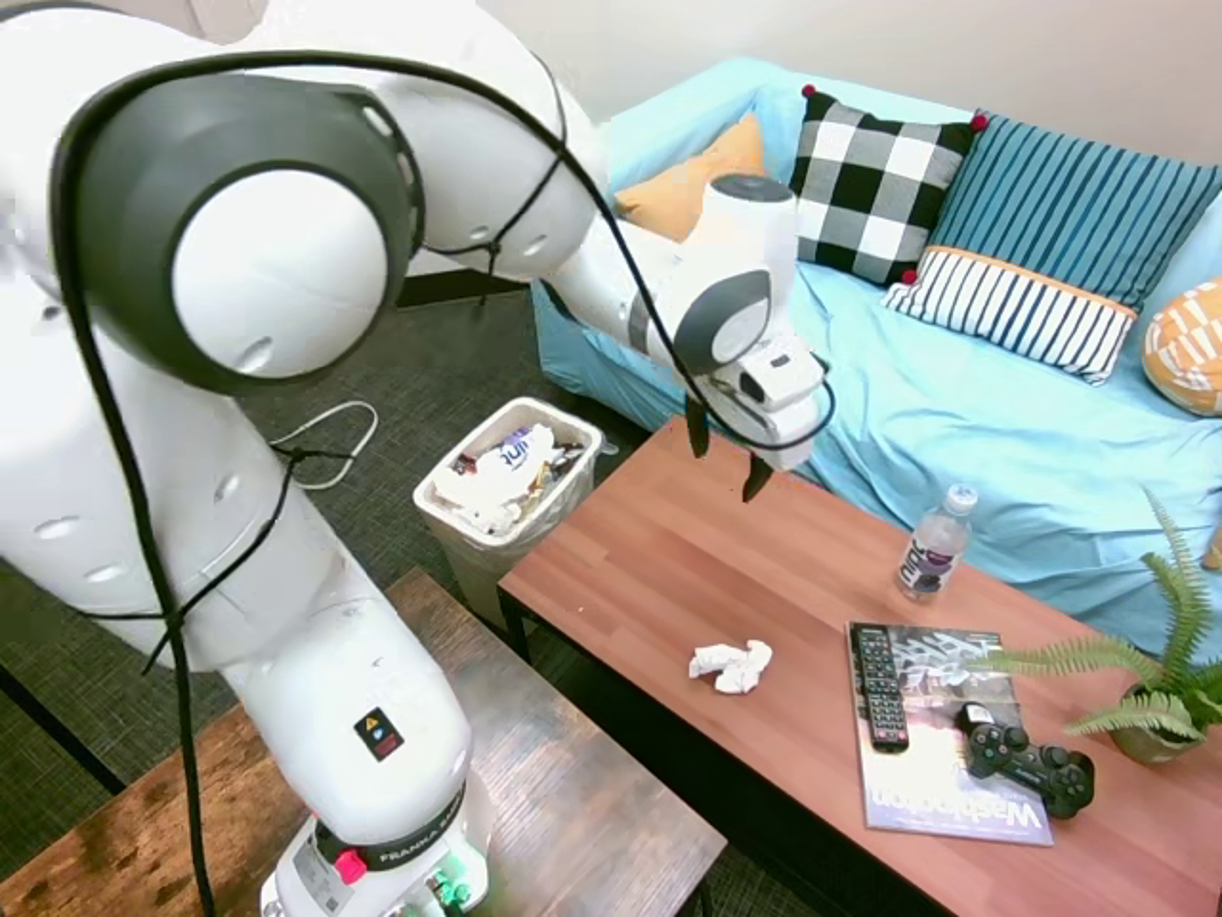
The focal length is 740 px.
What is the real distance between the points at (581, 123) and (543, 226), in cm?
5.5
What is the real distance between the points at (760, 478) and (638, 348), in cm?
24.7
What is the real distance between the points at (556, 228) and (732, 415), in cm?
39.9
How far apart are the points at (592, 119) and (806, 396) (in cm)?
36.8
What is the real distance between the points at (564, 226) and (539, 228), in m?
0.016
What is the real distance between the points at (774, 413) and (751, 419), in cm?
5.1
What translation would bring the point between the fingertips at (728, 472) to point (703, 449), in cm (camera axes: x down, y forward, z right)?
-2.6, 1.8, -2.6
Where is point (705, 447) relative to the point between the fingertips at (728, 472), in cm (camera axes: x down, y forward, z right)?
-2.9, 1.8, -2.4
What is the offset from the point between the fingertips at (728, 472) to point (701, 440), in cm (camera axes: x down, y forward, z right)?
-3.7, 0.5, -3.0
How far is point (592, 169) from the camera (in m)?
0.384
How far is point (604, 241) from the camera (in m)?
0.607
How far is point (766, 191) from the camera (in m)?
0.583
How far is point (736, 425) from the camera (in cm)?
74.8
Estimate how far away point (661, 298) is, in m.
0.569
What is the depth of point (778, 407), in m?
0.671
